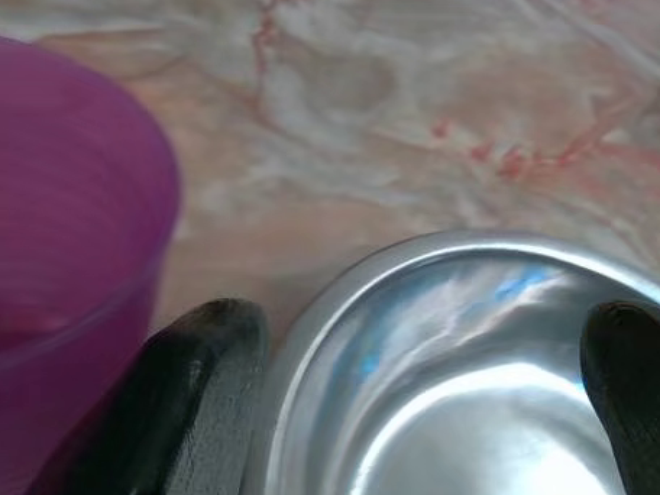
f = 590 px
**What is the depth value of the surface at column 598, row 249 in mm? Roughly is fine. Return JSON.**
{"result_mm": 273}

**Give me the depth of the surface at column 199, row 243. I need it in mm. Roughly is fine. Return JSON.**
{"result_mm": 212}

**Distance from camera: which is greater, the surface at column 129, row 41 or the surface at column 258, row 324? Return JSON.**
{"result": "surface at column 129, row 41"}

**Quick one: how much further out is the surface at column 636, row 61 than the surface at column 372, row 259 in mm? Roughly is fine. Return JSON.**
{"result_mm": 294}

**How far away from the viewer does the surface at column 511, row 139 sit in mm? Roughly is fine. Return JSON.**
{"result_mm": 319}

